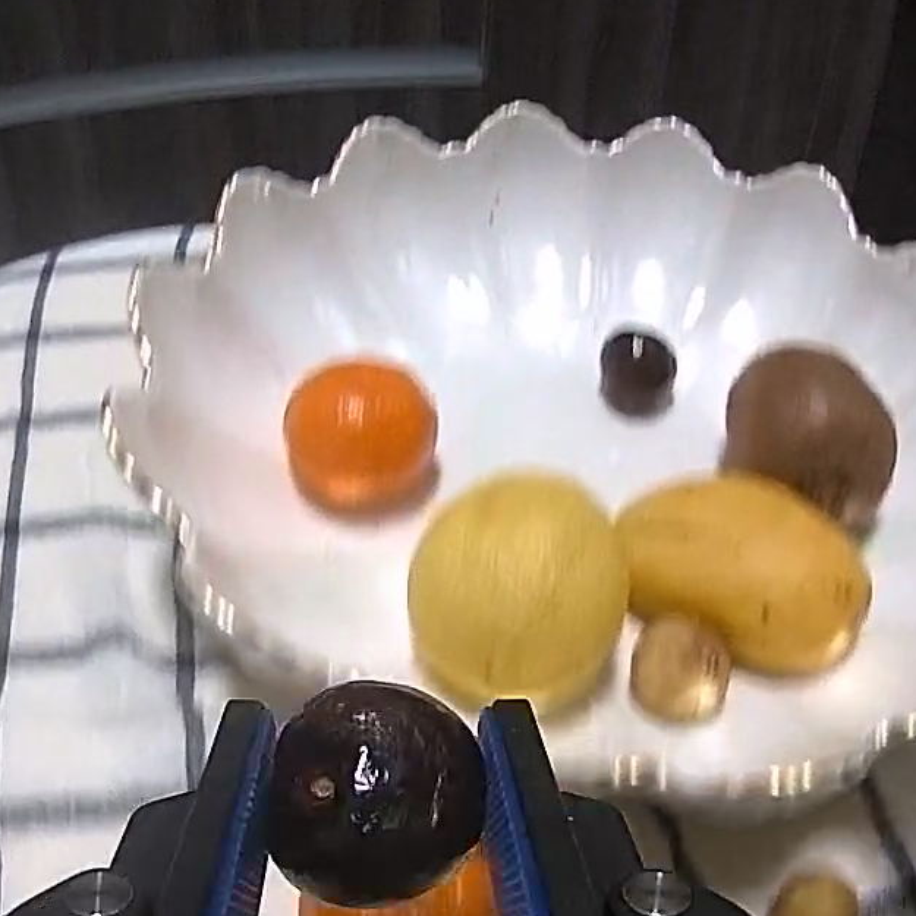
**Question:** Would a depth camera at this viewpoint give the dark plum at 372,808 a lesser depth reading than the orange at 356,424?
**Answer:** Yes

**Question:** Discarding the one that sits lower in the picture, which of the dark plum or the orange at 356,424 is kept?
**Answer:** The orange

